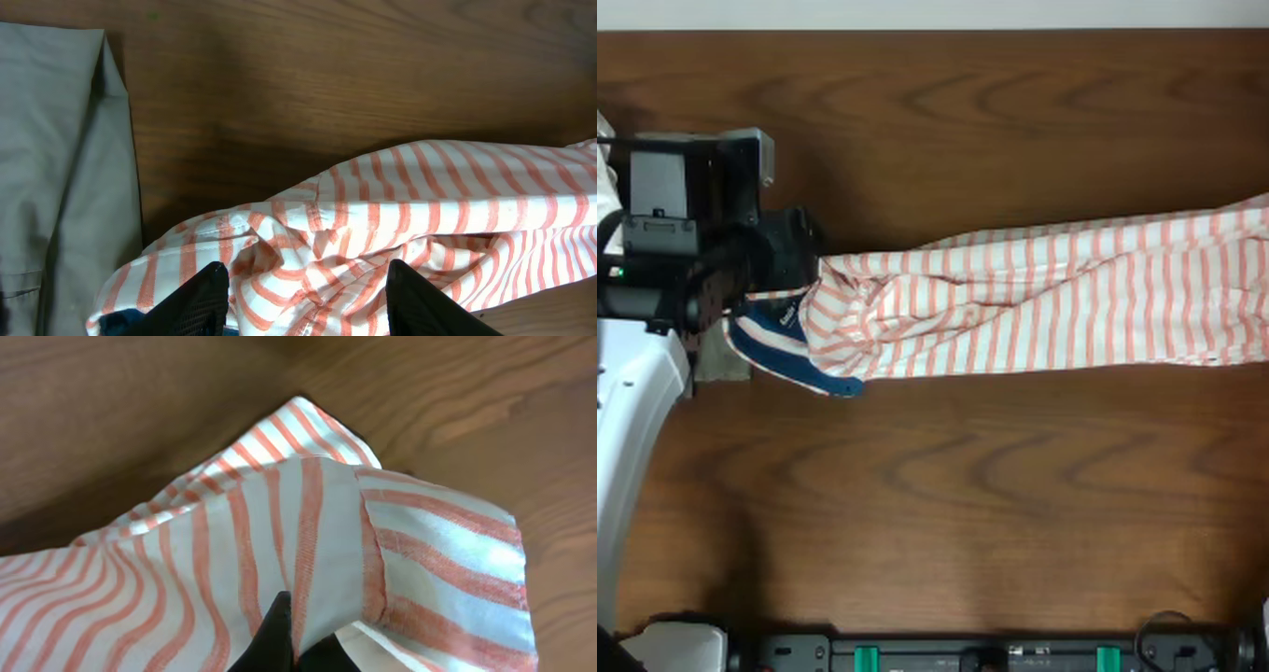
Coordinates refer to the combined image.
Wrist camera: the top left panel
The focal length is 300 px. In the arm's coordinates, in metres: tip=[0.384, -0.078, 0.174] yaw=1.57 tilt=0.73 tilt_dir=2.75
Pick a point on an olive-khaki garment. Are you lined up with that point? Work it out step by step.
Olive-khaki garment: at (56, 168)
Going straight down, the gripper lands at: (243, 251)
Offset right in the picture: about -0.123 m
Offset up in the picture: about 0.053 m
Picture right, in the arm's axes = (cos(yaw), sin(yaw)) = (cos(1.57), sin(1.57)) = (0.001, 1.000)
Picture up, in the arm's axes = (-sin(yaw), cos(yaw)) = (-1.000, 0.001)
Move = offset right * picture right + offset up * picture up = -0.123 * (0.001, 1.000) + 0.053 * (-1.000, 0.001) = (-0.053, -0.123) m
Target = tip + move = (0.384, -0.078) + (-0.053, -0.123) = (0.331, -0.201) m
Length of the move = sqrt((-0.053)^2 + (-0.123)^2) = 0.134 m
Lined up (within 0.02 m)? 0.134 >= 0.02, so no
